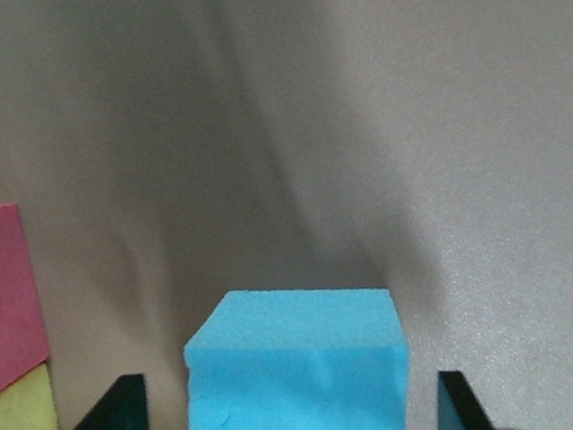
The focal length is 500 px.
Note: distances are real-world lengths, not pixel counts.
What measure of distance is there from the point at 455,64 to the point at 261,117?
71 mm

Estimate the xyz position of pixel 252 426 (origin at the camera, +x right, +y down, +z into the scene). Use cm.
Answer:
(-0.8, 5.2, 12.6)

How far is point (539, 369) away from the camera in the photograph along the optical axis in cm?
18.0

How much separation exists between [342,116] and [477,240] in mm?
66

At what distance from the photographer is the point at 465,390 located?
13.2 cm

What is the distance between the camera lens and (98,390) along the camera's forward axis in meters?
0.20

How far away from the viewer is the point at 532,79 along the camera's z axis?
0.552 feet

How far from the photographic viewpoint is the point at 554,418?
181 millimetres

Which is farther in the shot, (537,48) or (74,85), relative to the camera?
(74,85)

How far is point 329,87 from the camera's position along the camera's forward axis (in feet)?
0.58

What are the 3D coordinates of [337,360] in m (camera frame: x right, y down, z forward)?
(0.012, 0.035, 0.123)

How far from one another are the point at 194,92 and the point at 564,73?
0.13 meters

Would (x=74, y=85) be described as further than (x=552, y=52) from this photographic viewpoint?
Yes

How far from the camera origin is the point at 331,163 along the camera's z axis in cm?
18.0

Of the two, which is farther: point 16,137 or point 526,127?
point 16,137

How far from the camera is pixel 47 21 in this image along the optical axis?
18.5 cm

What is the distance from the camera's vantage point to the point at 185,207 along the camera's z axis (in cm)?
18.7

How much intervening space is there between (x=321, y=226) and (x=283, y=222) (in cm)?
1.4

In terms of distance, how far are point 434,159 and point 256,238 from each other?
0.07m

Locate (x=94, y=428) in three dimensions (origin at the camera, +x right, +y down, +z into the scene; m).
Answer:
(-0.045, 0.050, 0.124)

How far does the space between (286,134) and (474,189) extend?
0.230 feet
